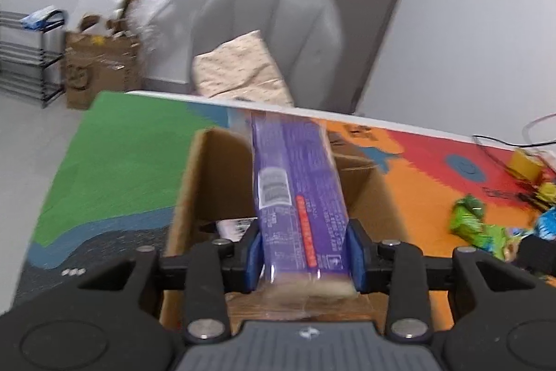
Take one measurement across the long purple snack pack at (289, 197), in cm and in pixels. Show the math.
Real size ≈ 3.8 cm
Opposite edges: (256, 199), (343, 194)
Size in pixels = √((343 - 256)² + (199 - 194)²) = 87 px
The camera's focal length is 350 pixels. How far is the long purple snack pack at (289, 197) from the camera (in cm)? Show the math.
Distance = focal length · real size / size in pixels = 350 · 3.8 / 87 = 15.3 cm
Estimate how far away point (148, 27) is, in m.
1.54
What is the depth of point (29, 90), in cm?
153.4
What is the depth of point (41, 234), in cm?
23.3
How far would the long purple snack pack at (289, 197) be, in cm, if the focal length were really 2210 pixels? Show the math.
Distance = focal length · real size / size in pixels = 2210 · 3.8 / 87 = 96.5 cm
